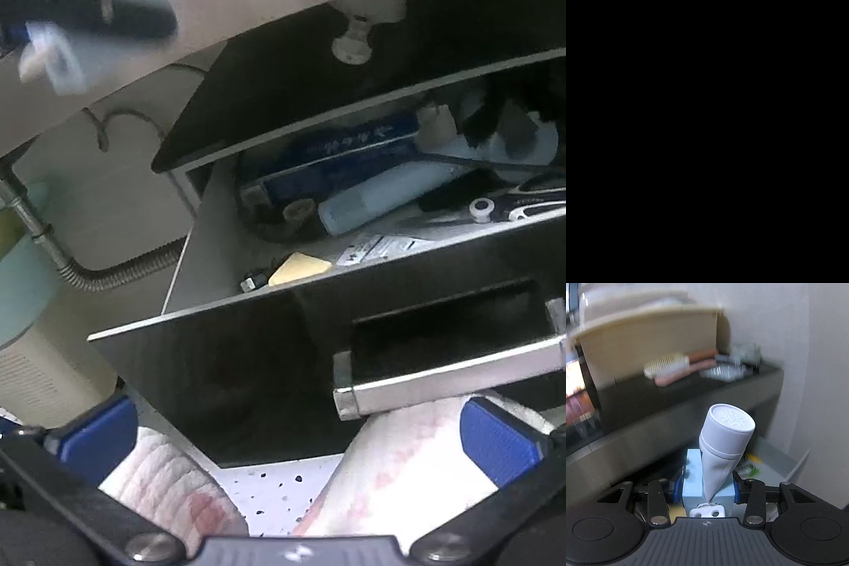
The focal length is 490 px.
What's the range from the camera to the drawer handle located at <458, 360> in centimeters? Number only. 26.8
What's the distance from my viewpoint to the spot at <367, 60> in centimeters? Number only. 43.2
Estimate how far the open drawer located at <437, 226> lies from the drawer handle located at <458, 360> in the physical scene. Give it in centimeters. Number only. 22.9
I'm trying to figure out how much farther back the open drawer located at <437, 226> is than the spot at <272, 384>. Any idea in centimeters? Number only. 12.4
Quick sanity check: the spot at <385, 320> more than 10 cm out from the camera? yes
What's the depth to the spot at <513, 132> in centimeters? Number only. 42.3
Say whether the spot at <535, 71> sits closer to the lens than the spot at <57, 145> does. yes
